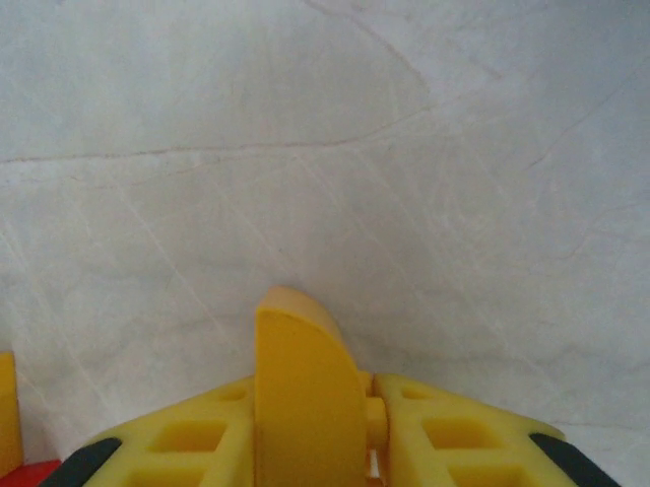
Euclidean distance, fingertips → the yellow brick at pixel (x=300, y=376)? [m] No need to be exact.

around 0.02 m

